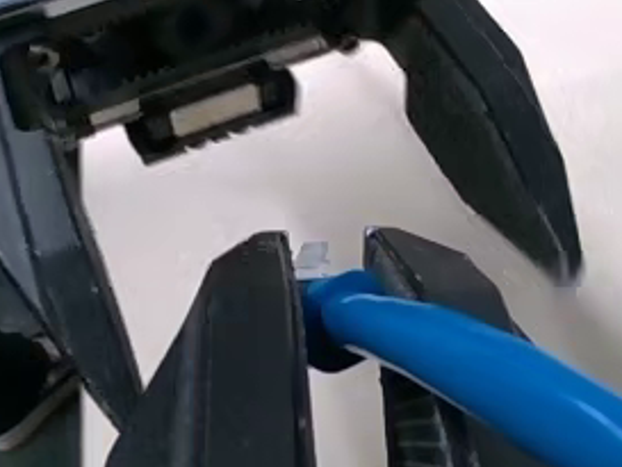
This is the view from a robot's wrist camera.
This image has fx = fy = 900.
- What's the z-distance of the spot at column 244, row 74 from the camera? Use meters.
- Maybe 0.175 m.
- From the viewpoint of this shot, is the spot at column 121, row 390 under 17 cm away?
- Yes.
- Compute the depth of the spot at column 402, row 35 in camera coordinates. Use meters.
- Looks like 0.173 m.
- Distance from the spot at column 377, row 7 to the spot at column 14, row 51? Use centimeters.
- I get 7.1 cm.
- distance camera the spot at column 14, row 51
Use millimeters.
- Close to 146 mm.
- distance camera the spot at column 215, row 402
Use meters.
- Its depth is about 0.066 m.
